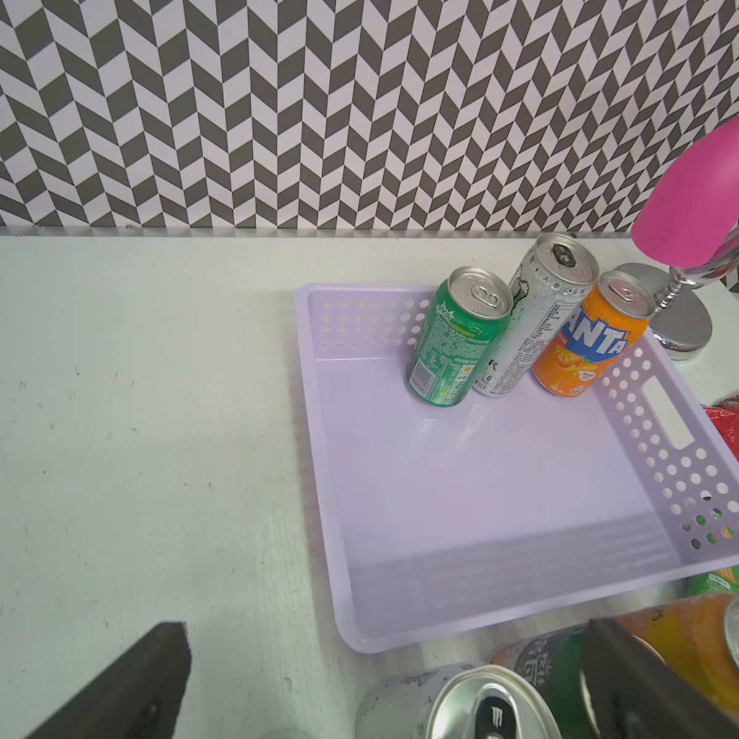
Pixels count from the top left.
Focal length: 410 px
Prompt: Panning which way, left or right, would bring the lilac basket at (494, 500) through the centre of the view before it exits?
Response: Right.

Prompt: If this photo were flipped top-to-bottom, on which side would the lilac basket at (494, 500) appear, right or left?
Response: Right.

